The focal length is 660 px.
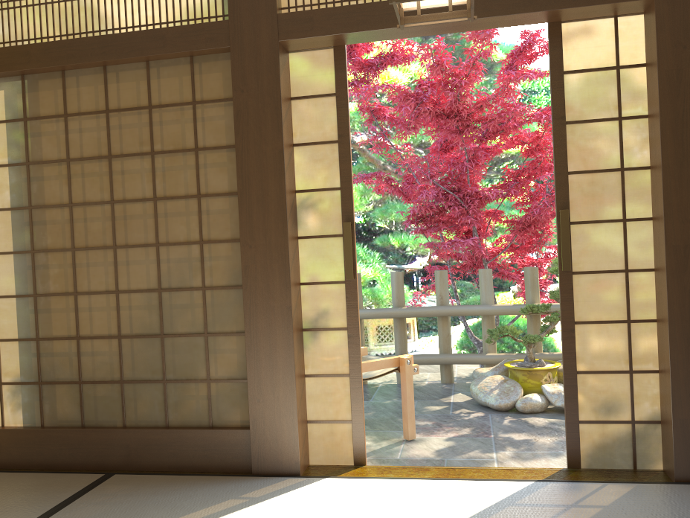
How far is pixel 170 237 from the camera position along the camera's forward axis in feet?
11.8

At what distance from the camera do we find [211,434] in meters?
3.52

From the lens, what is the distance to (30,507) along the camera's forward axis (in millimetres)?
3101

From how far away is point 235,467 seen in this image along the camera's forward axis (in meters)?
3.50

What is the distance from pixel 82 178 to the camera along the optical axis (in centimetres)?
367

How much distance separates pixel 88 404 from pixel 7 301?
2.52 ft

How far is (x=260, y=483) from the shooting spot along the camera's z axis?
10.8 feet

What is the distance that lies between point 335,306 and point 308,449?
80cm

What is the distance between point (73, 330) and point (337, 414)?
61.4 inches

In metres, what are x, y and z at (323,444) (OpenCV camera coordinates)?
(-0.12, 1.00, 3.57)

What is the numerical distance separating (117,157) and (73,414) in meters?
1.47

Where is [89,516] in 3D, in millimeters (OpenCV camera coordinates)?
(-1154, 1160, 2968)

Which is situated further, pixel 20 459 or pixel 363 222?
pixel 363 222

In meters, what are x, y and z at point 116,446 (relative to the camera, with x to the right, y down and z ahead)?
(-1.26, 1.03, 3.62)

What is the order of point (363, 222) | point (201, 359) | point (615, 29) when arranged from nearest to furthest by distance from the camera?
point (615, 29) → point (201, 359) → point (363, 222)

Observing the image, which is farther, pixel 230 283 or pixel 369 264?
pixel 369 264

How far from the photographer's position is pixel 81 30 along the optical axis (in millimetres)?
3655

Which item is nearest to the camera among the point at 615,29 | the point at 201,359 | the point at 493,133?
the point at 615,29

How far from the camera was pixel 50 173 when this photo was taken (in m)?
3.71

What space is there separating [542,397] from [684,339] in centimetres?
189

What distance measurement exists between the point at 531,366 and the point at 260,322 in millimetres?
2659

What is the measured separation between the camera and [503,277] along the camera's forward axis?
6665mm

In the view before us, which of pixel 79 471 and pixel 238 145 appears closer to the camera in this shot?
pixel 238 145
